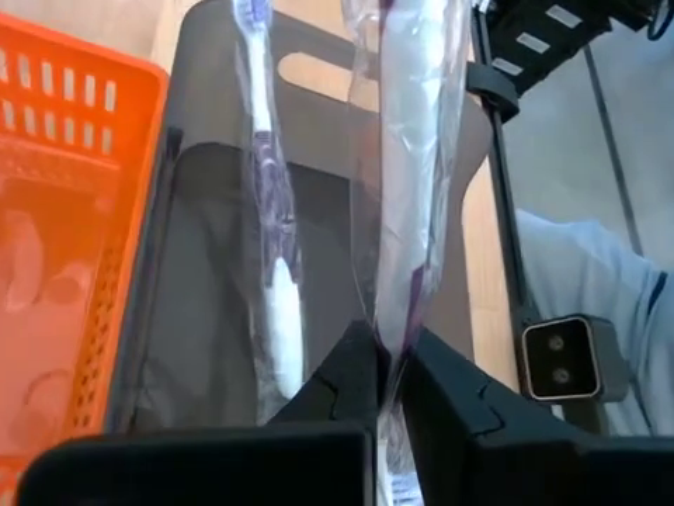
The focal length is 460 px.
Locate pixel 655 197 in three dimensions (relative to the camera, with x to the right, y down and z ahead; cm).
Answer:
(133.4, -23.3, 186.5)

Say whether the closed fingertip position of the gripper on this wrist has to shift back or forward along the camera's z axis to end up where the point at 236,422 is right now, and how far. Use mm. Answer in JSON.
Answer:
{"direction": "forward", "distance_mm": 89}

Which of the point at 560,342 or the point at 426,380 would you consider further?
the point at 560,342

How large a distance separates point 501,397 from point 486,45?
0.384 metres

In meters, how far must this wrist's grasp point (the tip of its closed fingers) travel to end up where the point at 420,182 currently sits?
0.041

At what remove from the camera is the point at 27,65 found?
0.540 feet

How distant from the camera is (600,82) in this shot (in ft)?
6.545

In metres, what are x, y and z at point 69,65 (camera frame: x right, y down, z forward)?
(-0.097, -0.068, 0.166)

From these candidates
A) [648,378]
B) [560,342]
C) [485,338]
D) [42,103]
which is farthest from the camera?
[648,378]

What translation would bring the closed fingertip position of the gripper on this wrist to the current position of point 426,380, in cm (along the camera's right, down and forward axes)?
(0.3, 0.2, -3.1)

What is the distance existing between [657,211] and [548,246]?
1.511 metres

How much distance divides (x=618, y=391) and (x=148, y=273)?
240 mm

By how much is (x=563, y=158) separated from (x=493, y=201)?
157.0 centimetres

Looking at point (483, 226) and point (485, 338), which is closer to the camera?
point (485, 338)

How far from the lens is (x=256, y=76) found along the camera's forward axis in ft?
0.562

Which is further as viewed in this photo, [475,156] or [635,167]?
[635,167]

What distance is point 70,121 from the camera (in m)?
0.186

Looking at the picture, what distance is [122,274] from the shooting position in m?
0.139

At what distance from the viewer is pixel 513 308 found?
0.294 metres

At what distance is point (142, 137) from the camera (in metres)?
0.189

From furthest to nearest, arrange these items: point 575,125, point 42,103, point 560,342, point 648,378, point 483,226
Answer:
point 575,125 > point 648,378 > point 483,226 > point 560,342 > point 42,103

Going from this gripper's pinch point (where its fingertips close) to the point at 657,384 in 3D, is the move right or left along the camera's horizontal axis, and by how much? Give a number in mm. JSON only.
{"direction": "right", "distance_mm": 383}

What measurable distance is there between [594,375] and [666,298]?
0.467 meters

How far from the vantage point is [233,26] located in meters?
0.167

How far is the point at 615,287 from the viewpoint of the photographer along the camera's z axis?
692mm

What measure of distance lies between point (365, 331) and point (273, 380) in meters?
0.114

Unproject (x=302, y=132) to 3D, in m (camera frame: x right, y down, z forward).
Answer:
(-0.019, -0.067, 0.255)
